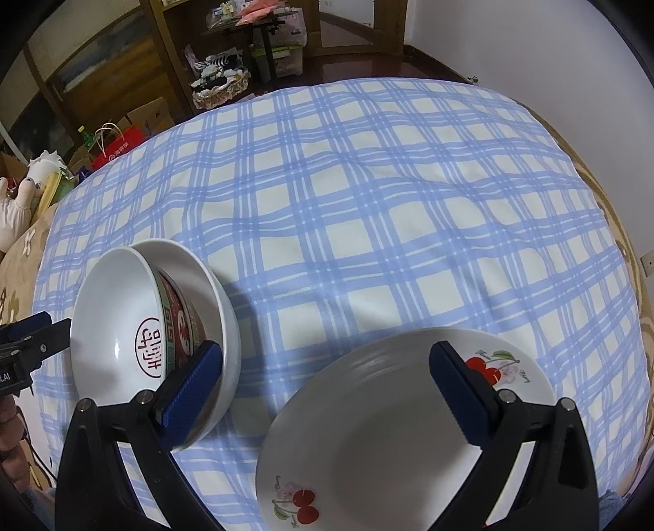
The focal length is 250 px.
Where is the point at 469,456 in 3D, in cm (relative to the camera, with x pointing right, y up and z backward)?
(9.5, -12.3, -11.3)

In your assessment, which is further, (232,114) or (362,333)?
(232,114)

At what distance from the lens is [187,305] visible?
0.419 ft

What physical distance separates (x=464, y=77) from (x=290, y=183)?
1.643 metres

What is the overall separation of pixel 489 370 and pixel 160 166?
0.379 metres

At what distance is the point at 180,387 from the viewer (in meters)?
0.071

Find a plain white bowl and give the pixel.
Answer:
[204, 277]

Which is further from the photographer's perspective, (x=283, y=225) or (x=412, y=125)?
(x=412, y=125)

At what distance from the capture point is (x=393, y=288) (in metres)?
0.167

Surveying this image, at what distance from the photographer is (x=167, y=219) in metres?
0.204

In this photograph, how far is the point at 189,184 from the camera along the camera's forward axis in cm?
22.0

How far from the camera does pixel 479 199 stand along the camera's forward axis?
0.192 m

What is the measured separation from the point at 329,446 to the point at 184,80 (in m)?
1.374

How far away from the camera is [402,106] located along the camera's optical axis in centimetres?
25.2

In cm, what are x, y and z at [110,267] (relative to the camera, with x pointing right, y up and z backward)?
(-14.1, 0.3, -12.0)

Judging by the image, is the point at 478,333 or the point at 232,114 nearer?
the point at 478,333

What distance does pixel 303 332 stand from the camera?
162 millimetres

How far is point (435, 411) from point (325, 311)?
3.87 inches
